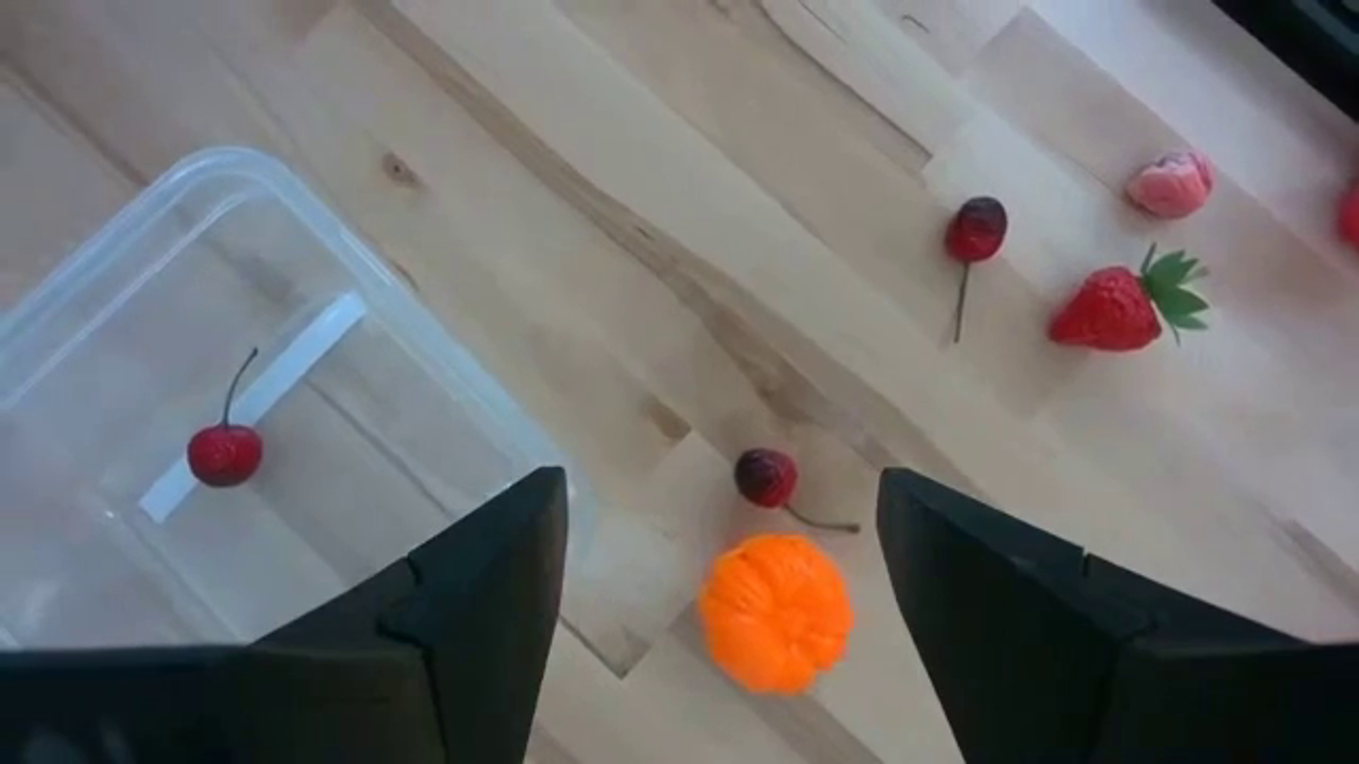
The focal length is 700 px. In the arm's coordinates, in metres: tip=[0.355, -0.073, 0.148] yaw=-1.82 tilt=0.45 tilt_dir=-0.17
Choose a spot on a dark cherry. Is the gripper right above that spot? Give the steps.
Dark cherry: at (765, 478)
Where the gripper would land: (721, 466)
Offset right in the image ≈ 0.014 m
Offset up in the image ≈ -0.004 m
Image right, in the arm's axes = (cos(yaw), sin(yaw)) = (cos(-1.82), sin(-1.82)) = (-0.247, -0.969)
Image up, in the arm's axes = (-sin(yaw), cos(yaw)) = (0.969, -0.247)
Move = offset right × image right + offset up × image up = 0.014 × (-0.247, -0.969) + (-0.004) × (0.969, -0.247) = (-0.007, -0.013) m
Goal = tip + move = (0.355, -0.073) + (-0.007, -0.013) = (0.348, -0.086) m
Distance to move = √((-0.007)² + (-0.013)²) = 0.015 m
Lined up (within 0.02 m)? 0.015 < 0.02, so yes
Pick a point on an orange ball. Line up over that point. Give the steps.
Orange ball: at (776, 612)
Where the gripper would land: (721, 466)
Offset right in the image ≈ 0.017 m
Offset up in the image ≈ -0.046 m
Image right, in the arm's axes = (cos(yaw), sin(yaw)) = (cos(-1.82), sin(-1.82)) = (-0.247, -0.969)
Image up, in the arm's axes = (-sin(yaw), cos(yaw)) = (0.969, -0.247)
Move = offset right × image right + offset up × image up = 0.017 × (-0.247, -0.969) + (-0.046) × (0.969, -0.247) = (-0.049, -0.005) m
Goal = tip + move = (0.355, -0.073) + (-0.049, -0.005) = (0.306, -0.078) m
Distance to move = √((-0.049)² + (-0.005)²) = 0.049 m
Lined up to begin with (within 0.02 m)? 0.049 ≥ 0.02, so no
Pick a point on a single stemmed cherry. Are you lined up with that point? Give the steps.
Single stemmed cherry: at (224, 450)
Where the gripper would land: (721, 466)
Offset right in the image ≈ -0.175 m
Offset up in the image ≈ 0.004 m
Image right, in the arm's axes = (cos(yaw), sin(yaw)) = (cos(-1.82), sin(-1.82)) = (-0.247, -0.969)
Image up, in the arm's axes = (-sin(yaw), cos(yaw)) = (0.969, -0.247)
Move = offset right × image right + offset up × image up = -0.175 × (-0.247, -0.969) + 0.004 × (0.969, -0.247) = (0.047, 0.169) m
Goal = tip + move = (0.355, -0.073) + (0.047, 0.169) = (0.402, 0.096) m
Distance to move = √(0.047² + 0.169²) = 0.175 m
Lined up (within 0.02 m)? 0.175 ≥ 0.02, so no
